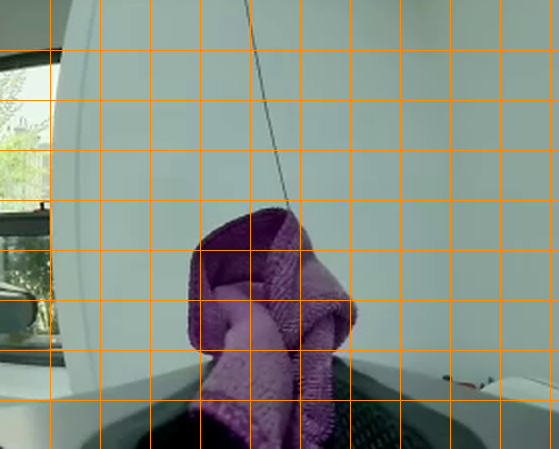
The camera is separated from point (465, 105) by one hundred four centimetres.
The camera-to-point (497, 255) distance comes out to ninety-seven centimetres.
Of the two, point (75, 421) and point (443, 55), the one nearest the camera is point (75, 421).
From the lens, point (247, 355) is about eight centimetres away.
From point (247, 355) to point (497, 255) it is one hundred twenty centimetres.
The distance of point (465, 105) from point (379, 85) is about thirty-six centimetres.
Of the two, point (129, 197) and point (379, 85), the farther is point (379, 85).
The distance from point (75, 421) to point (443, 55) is one hundred fifty-two centimetres.
